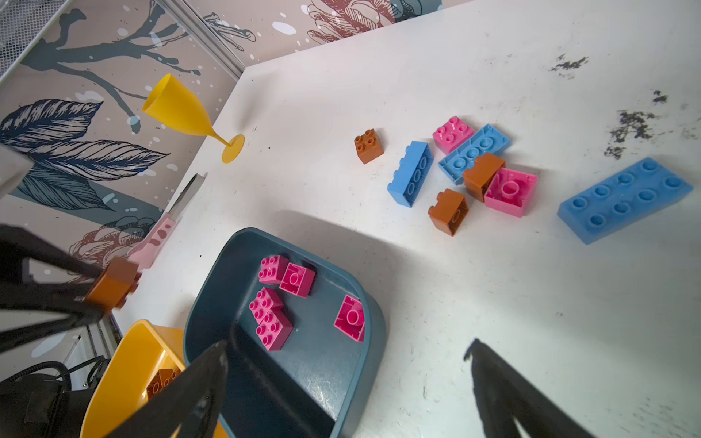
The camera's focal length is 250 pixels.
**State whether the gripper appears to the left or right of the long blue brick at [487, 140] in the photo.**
left

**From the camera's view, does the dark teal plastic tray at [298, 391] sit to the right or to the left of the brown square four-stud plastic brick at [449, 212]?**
left

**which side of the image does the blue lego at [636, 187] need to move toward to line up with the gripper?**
left

